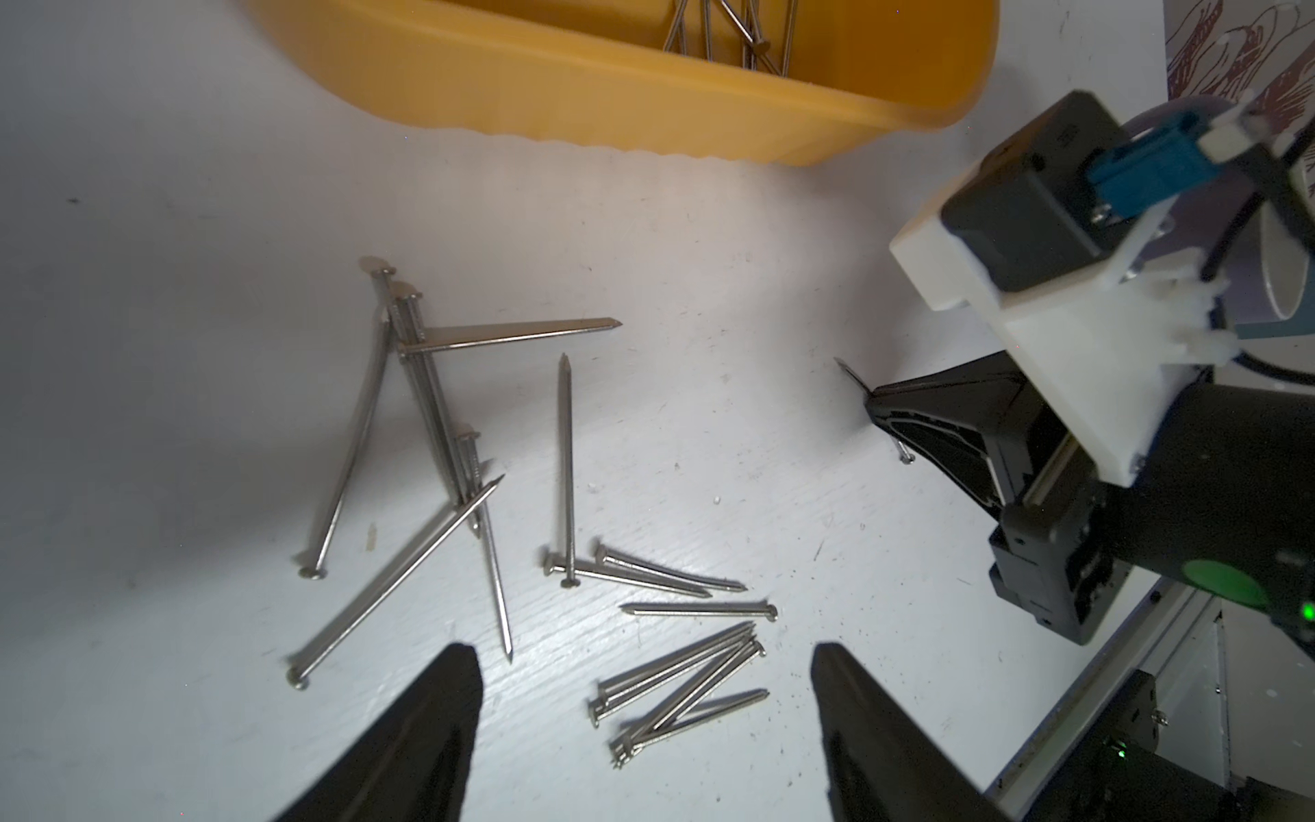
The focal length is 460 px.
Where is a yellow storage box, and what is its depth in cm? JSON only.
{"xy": [545, 70], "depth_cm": 10.0}
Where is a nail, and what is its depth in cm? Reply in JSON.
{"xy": [646, 609], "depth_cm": 17.8}
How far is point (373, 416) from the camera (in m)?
0.14
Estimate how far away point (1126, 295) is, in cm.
12.0
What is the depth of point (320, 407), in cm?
13.0
